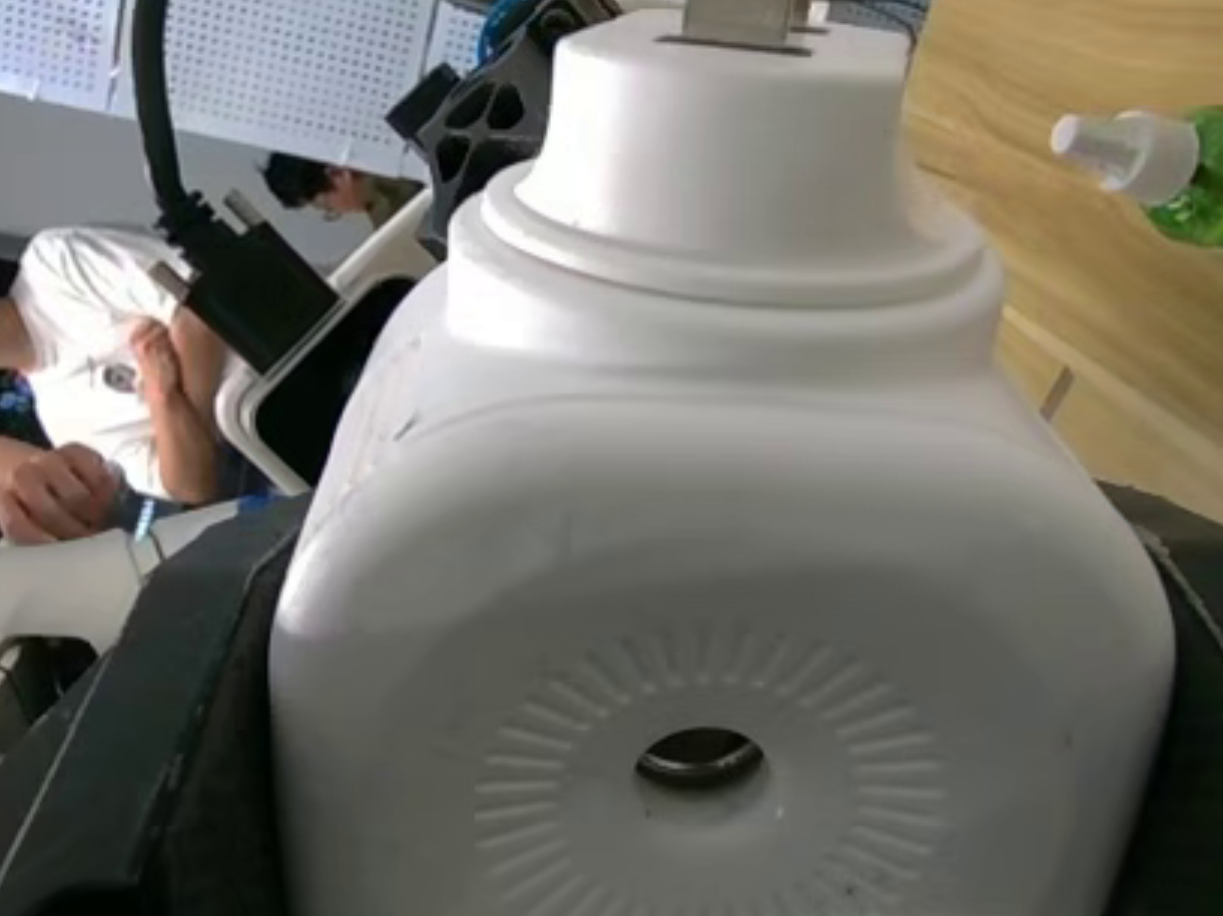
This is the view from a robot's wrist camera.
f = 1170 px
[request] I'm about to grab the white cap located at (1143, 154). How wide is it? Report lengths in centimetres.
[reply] 2.5 centimetres
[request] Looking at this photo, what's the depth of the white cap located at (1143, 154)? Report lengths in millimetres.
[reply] 366 millimetres
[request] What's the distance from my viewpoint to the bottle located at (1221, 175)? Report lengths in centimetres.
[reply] 37.1 centimetres
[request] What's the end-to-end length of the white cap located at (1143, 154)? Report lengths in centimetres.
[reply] 3.8 centimetres
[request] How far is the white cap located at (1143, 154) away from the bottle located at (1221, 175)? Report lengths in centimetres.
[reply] 2.9 centimetres
